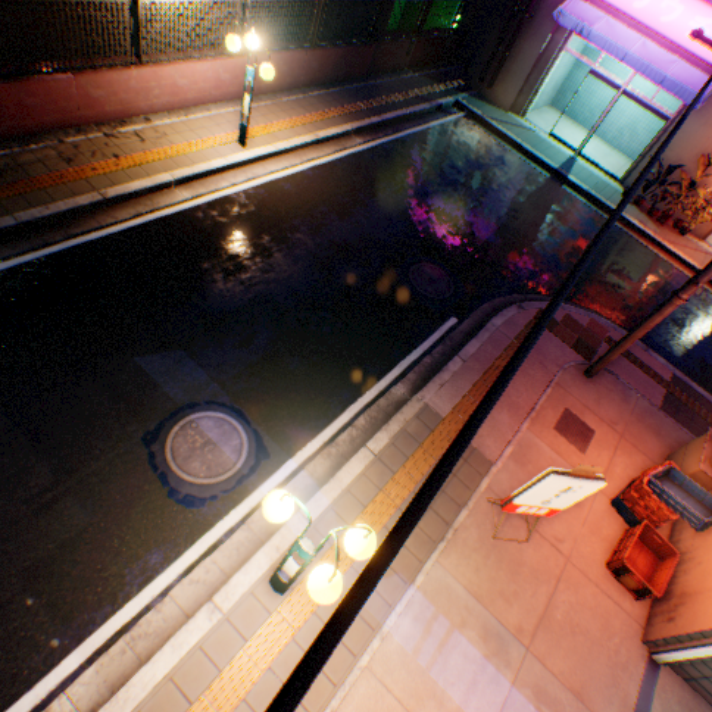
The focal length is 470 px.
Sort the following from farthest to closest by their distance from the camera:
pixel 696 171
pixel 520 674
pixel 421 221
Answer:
1. pixel 696 171
2. pixel 421 221
3. pixel 520 674

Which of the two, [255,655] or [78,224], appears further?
[78,224]

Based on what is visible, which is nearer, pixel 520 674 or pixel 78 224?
pixel 520 674

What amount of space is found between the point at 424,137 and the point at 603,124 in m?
8.89

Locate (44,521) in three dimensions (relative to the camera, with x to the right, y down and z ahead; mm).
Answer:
(-3470, 1842, 5507)

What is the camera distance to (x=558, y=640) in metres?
6.13

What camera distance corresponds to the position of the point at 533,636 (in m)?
6.08

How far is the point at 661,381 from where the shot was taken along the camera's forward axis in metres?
10.0

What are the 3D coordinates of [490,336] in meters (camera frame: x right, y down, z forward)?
(2.70, -0.41, 9.24)

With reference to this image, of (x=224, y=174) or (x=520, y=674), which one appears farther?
(x=224, y=174)

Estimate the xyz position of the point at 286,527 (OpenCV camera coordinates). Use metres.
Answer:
(-0.85, 2.13, 5.99)

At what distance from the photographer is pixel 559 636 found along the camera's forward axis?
20.2 feet

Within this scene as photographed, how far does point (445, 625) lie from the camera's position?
5.85m

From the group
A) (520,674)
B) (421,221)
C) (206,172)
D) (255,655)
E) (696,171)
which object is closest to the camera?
(255,655)

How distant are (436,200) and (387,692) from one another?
34.2ft

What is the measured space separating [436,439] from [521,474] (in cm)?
151

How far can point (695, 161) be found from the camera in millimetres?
14154

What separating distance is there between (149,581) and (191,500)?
97 centimetres

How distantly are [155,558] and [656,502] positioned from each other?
7.00 meters

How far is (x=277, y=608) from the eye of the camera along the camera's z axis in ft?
17.9

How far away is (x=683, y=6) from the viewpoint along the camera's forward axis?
40.8 feet

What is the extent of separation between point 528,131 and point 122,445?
16.4 meters

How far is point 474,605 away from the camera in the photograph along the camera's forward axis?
609cm
